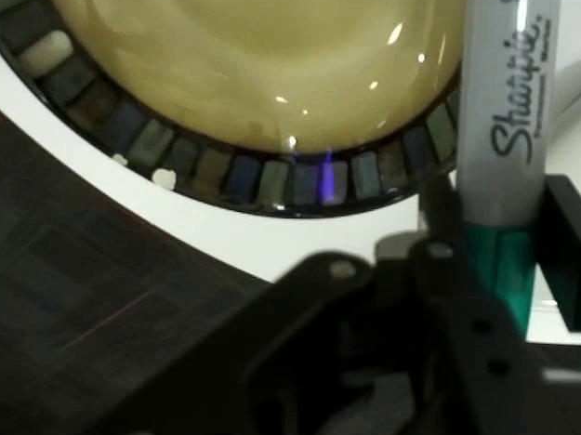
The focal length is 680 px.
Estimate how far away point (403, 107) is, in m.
0.284
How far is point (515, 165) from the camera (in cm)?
15.2
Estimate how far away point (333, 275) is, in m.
0.118
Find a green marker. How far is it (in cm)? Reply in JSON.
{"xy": [511, 21], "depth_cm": 14.6}
